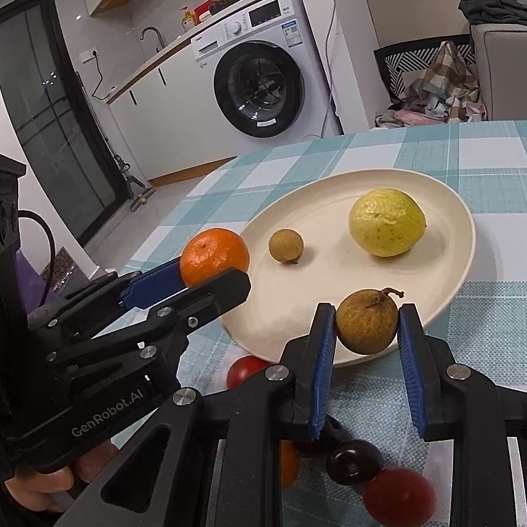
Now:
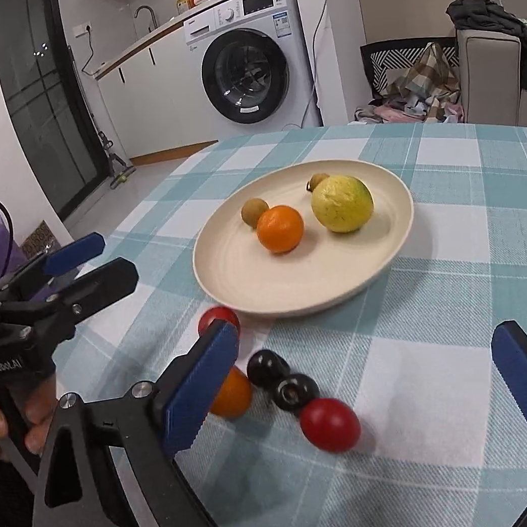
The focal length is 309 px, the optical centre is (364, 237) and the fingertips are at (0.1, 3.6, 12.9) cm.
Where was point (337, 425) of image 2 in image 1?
[410, 502]
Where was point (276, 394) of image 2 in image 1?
[330, 465]
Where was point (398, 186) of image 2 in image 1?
[449, 196]
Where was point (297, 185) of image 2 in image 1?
[329, 201]
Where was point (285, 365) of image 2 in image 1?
[338, 427]
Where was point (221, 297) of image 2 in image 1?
[254, 345]
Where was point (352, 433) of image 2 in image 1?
[425, 508]
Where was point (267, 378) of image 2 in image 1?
[318, 447]
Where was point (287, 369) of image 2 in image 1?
[341, 432]
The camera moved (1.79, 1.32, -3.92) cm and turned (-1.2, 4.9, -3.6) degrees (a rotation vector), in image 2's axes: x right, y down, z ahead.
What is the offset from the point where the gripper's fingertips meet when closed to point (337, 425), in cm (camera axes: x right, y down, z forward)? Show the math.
Same point in image 1: (410, 502)
Lens distortion: too large to triangulate
Depth ≈ 13.1 cm
Right of the camera ≈ -1.3 cm
Down from the camera ≈ 9.2 cm
Offset = (right, down, depth) − fingertips = (-1.3, 9.2, 13.1) − (0.1, 3.6, 12.9) = (-1.4, 5.6, 0.2) cm
Would closing now pinch that exact spot? no
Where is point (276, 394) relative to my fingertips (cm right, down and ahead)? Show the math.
Same point in image 1: (330, 465)
Lens distortion: too large to triangulate
Depth ≈ 15.0 cm
Right of the camera ≈ -4.9 cm
Down from the camera ≈ 8.7 cm
Offset = (right, down, depth) − fingertips = (-4.9, 8.7, 15.0) − (0.1, 3.6, 12.9) = (-5.0, 5.1, 2.1) cm
Would closing now pinch that exact spot? no
